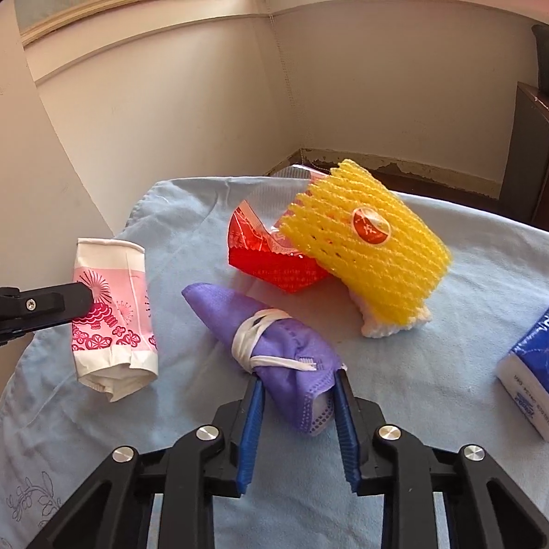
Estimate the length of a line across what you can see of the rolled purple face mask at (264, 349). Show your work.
Real span ≈ 3.4 cm
Opposite edges: (242, 368), (299, 320)
Apparent span = sqrt((299 - 242)^2 + (368 - 320)^2) = 75 px
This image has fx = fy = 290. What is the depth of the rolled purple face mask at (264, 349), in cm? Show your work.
Distance from the camera = focal length * real span / apparent span = 290 * 3.4 / 75 = 13.1 cm
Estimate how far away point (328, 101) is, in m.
0.998
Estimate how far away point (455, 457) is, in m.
0.068
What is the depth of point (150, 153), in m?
0.695
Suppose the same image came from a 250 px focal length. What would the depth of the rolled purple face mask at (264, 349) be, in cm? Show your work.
Distance from the camera = focal length * real span / apparent span = 250 * 3.4 / 75 = 11.3 cm
